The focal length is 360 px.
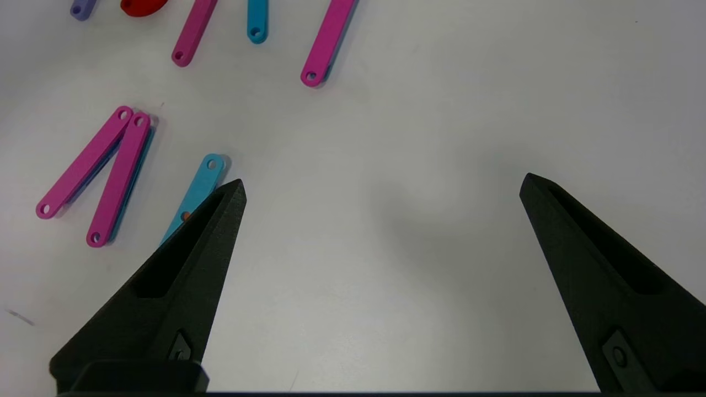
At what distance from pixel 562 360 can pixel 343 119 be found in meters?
0.250

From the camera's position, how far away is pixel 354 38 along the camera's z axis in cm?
33.0

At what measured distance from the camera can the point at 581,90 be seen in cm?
29.0

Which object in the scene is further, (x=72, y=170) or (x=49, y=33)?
(x=49, y=33)

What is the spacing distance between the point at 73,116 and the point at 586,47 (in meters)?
0.484

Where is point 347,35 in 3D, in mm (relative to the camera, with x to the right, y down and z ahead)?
(-7, -155, 332)

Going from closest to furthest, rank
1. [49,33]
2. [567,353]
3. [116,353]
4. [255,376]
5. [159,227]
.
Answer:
[116,353] < [567,353] < [255,376] < [159,227] < [49,33]

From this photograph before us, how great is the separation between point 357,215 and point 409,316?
0.291 feet

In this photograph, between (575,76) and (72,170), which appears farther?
(72,170)

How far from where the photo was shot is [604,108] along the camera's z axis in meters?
0.284

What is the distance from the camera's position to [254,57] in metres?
0.342

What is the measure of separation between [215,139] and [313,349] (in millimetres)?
204

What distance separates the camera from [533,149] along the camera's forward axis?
0.939ft

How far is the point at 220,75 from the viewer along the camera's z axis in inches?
13.53

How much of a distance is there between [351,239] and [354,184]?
0.046 m

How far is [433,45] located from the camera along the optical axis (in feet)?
1.040

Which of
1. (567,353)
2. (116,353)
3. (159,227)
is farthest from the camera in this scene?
(159,227)

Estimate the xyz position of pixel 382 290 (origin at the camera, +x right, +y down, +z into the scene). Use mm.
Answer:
(21, 68, 280)

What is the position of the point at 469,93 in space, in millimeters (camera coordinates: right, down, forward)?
(96, -93, 303)

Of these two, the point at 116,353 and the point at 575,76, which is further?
the point at 575,76

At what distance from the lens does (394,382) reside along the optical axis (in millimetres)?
264

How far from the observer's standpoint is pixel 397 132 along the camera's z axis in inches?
12.03

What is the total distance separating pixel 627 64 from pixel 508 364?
0.257m
